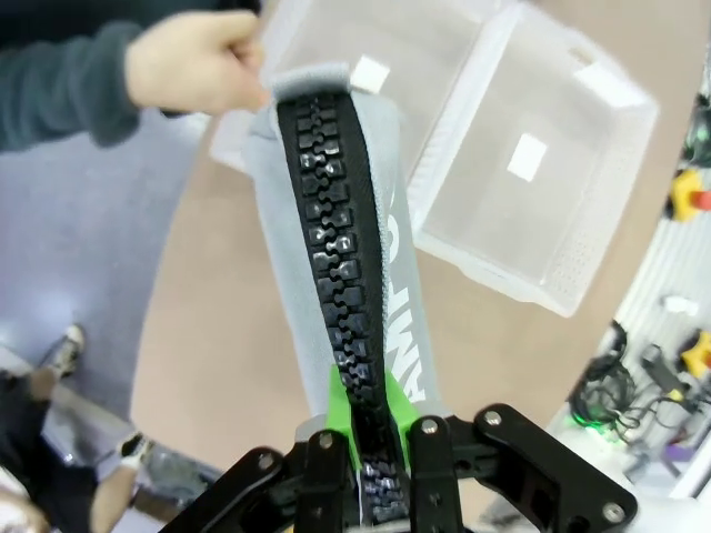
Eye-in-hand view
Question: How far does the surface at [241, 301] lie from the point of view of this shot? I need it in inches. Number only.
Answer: 18.6

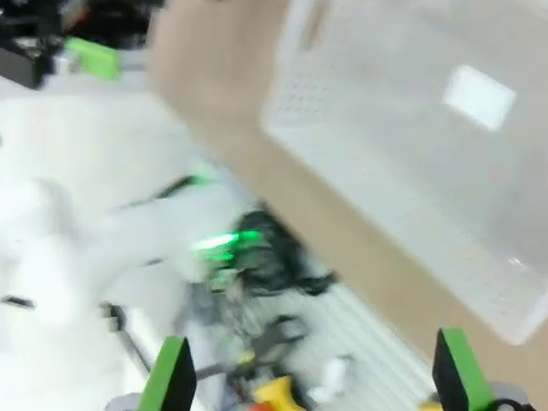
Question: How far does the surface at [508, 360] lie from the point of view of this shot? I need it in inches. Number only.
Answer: 13.2

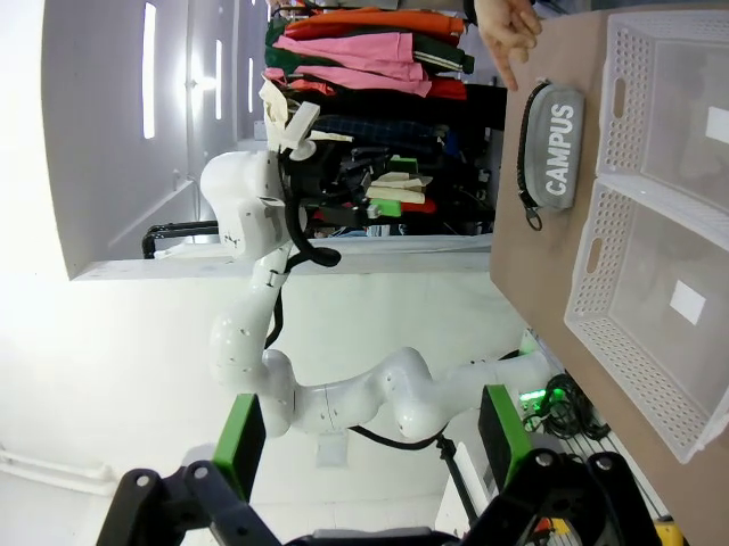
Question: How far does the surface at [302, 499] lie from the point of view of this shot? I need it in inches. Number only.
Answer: 95.2

